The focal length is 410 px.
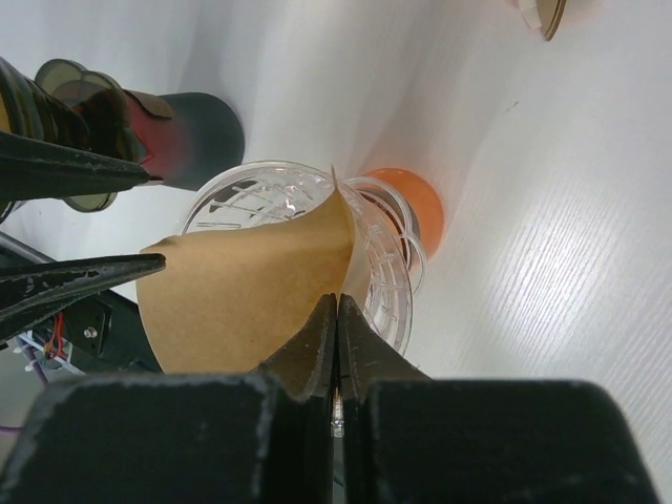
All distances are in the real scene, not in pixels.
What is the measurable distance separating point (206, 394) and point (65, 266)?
4.03 inches

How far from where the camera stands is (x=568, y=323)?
0.32m

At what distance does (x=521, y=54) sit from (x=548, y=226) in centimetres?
12.6

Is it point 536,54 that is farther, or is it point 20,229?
point 20,229

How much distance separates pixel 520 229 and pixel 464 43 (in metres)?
0.14

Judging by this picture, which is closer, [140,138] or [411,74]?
[140,138]

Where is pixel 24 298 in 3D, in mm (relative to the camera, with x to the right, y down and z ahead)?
(-86, 12, 111)

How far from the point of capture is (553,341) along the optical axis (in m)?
0.33

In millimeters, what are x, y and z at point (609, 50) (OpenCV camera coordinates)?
(181, -137, 273)

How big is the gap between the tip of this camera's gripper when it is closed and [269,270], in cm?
2.7

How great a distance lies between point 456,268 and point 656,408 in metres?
0.18

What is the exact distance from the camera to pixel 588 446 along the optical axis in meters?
0.03

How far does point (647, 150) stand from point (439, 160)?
140 millimetres

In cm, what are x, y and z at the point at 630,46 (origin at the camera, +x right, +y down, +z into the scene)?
(19.2, -13.8, 26.9)

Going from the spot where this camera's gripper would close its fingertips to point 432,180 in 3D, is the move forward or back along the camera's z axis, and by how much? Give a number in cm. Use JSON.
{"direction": "forward", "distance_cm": 18.0}

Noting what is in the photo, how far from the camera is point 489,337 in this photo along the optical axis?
342 mm

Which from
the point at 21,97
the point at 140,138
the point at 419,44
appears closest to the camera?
the point at 21,97

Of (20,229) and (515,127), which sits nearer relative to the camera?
(515,127)

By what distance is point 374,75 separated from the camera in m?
0.33

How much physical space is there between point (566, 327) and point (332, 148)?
23.8cm

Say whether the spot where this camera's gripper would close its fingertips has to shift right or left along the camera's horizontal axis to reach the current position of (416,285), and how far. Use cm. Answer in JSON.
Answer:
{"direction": "right", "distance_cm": 6.4}

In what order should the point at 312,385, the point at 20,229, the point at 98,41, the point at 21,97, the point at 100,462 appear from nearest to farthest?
the point at 100,462
the point at 312,385
the point at 21,97
the point at 98,41
the point at 20,229

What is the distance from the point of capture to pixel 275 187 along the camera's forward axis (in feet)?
0.54

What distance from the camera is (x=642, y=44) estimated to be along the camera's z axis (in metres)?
0.27

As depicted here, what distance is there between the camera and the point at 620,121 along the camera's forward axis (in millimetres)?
279

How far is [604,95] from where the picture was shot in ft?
0.92

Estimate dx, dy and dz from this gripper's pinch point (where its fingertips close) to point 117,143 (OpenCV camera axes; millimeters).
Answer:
(-138, -86, 104)
